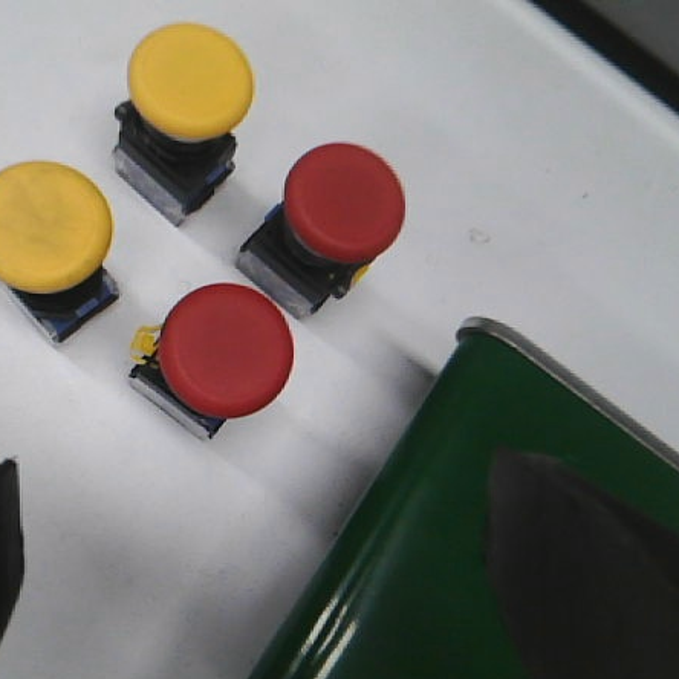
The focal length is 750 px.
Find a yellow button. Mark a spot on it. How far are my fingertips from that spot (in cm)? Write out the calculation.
Where the fingertips would meet: at (251, 550), depth ~ 11.6 cm
Yellow button: at (40, 214), depth ~ 20.7 cm
Forward = object depth - fingertip depth = 20.7 - 11.6 = 9.1 cm
Right of the fingertips ~ -5.8 cm
Down from the fingertips ~ -6.6 cm
Straight-line distance = sqrt(forward**2 + right**2 + down**2) = sqrt(9.1**2 + (-5.8)**2 + (-6.6)**2) = 12.6 cm
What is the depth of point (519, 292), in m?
0.315
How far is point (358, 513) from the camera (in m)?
0.220
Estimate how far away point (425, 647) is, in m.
0.208
